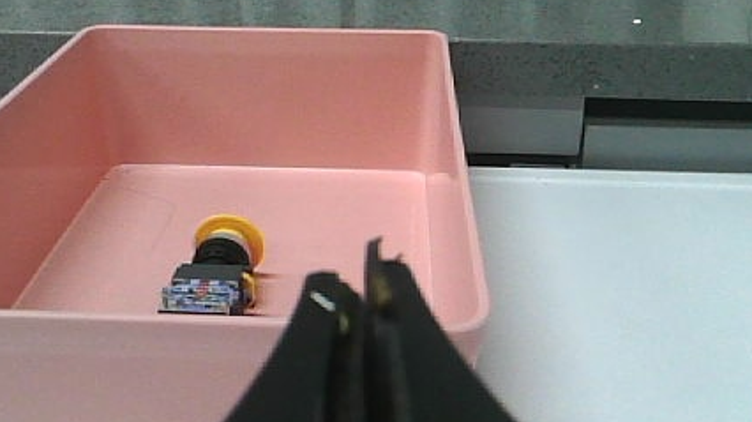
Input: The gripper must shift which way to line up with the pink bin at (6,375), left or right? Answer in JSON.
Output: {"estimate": "left"}
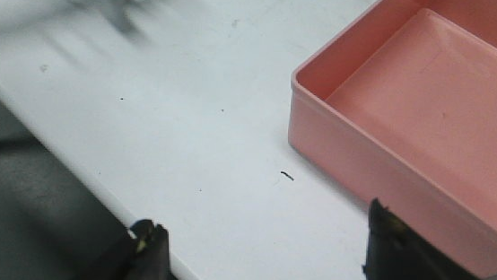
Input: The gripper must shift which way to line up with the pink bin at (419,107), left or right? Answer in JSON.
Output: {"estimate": "right"}
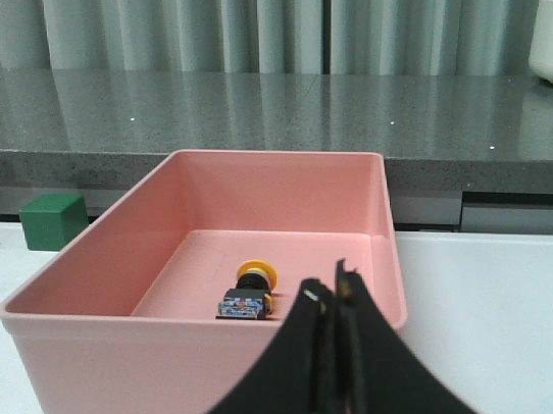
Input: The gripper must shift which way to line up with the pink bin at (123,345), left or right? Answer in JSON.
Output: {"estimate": "left"}
